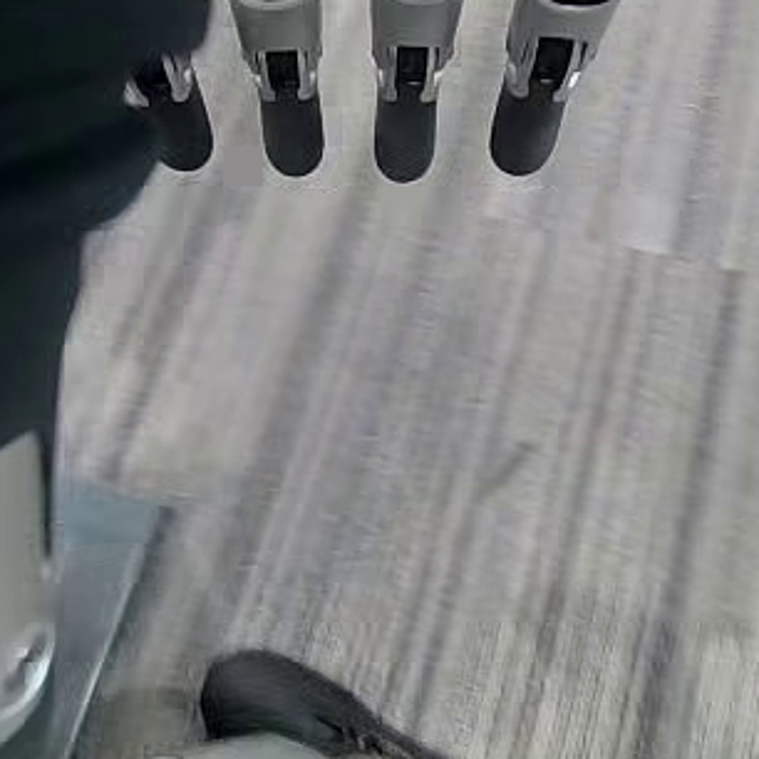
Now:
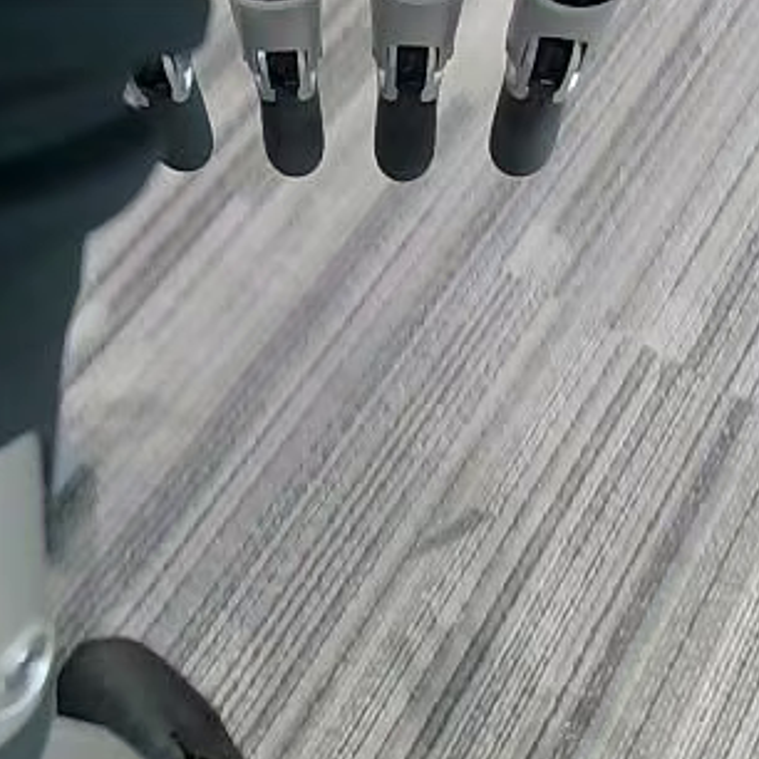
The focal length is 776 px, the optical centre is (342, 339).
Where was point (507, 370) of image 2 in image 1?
[513, 309]
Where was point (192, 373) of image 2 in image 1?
[231, 397]
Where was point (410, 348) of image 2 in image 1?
[420, 315]
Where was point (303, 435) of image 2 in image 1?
[349, 422]
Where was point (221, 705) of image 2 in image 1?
[352, 682]
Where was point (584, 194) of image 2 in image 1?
hidden
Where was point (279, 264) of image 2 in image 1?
[278, 275]
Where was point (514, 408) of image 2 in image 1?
[530, 340]
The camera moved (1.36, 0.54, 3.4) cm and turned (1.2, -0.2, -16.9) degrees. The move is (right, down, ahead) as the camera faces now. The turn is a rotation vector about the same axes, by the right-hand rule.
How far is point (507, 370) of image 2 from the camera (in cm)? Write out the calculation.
Match in image 1: (513, 309)
Lens distortion: small
With the camera's turn undone = (513, 309) rotated by (-1.2, 0.2, 16.9) degrees = (515, 376)
Disparity in x = 515 - 507 = 8 px, too small to triangulate
Depth by eye ≈ 52.1 cm
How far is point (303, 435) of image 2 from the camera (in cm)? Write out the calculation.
Match in image 1: (349, 422)
Lens distortion: small
With the camera's turn undone = (349, 422) rotated by (-1.2, 0.2, 16.9) degrees = (325, 437)
Disparity in x = 325 - 303 = 22 px
Pixels from centre = 325 - 342 = -17 px
Depth = (focal length × move right - pixels from centre × move ahead) / disparity = (776 × 1.36 - (-17) × 3.4) / 22 = (1055.36 - (-57.8)) / 22 = 1113.16 / 22 = 50.6 cm
